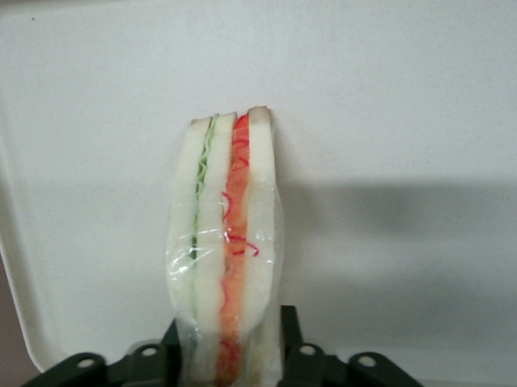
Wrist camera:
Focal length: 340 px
Gripper-view vertical move to the sandwich - up
TCP centering move for the tray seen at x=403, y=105 - 87 mm to the right / 107 mm up
range to the sandwich - 134 mm
forward reach from the gripper tips to the tray - 36 mm
